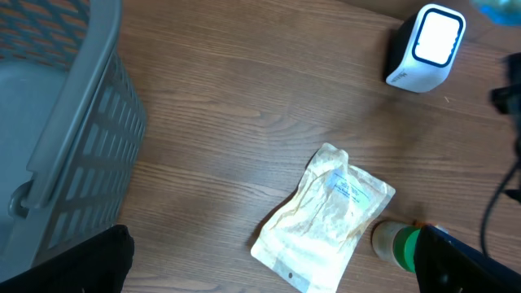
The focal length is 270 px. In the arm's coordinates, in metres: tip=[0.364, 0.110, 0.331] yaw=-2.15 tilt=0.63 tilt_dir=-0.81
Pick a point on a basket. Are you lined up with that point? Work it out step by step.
Basket: at (73, 115)
Going straight down, the gripper lands at: (225, 200)
Gap right in the picture ~ -0.102 m
Gap up in the picture ~ 0.061 m
Picture right, in the arm's axes = (cos(yaw), sin(yaw)) = (cos(-2.15), sin(-2.15)) = (-0.547, -0.837)
Picture up, in the arm's axes = (-sin(yaw), cos(yaw)) = (0.837, -0.547)
Move = gap right * picture right + gap up * picture up = -0.102 * (-0.547, -0.837) + 0.061 * (0.837, -0.547) = (0.107, 0.052) m
Target = tip + move = (0.364, 0.110) + (0.107, 0.052) = (0.471, 0.162) m
Distance to move = sqrt(0.107**2 + 0.052**2) = 0.119 m
Lined up (within 0.02 m)? 0.119 >= 0.02, so no
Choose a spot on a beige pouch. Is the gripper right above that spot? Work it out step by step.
Beige pouch: at (304, 245)
Going straight down, the gripper lands at: (225, 200)
Gap right in the picture ~ 0.123 m
Gap up in the picture ~ -0.067 m
Picture right, in the arm's axes = (cos(yaw), sin(yaw)) = (cos(-2.15), sin(-2.15)) = (-0.547, -0.837)
Picture up, in the arm's axes = (-sin(yaw), cos(yaw)) = (0.837, -0.547)
Move = gap right * picture right + gap up * picture up = 0.123 * (-0.547, -0.837) + (-0.067) * (0.837, -0.547) = (-0.123, -0.066) m
Target = tip + move = (0.364, 0.110) + (-0.123, -0.066) = (0.241, 0.044) m
Distance to move = sqrt((-0.123)**2 + (-0.066)**2) = 0.140 m
Lined up (within 0.02 m)? 0.140 >= 0.02, so no
